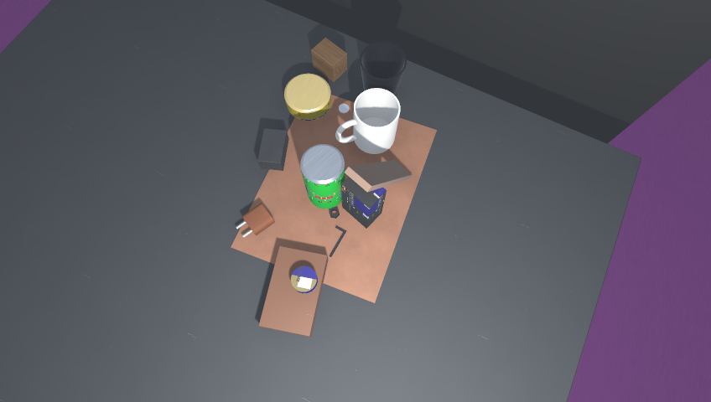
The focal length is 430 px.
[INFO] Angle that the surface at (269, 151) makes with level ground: 0°
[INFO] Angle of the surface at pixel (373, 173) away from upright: 36°
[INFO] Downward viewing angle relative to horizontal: 70°
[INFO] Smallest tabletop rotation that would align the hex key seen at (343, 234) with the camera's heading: 27°
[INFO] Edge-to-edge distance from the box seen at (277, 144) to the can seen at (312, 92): 43 millimeters
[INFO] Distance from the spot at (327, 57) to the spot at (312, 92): 73 millimeters
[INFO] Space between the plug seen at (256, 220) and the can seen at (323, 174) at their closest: 70 millimeters
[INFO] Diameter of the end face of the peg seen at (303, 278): 39 millimeters
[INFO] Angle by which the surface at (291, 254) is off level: 0°
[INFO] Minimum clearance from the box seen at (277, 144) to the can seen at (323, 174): 54 millimeters
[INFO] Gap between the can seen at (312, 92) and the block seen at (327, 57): 22 millimeters
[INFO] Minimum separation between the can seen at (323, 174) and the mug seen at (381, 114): 49 millimeters
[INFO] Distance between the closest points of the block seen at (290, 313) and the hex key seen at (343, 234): 5 millimeters
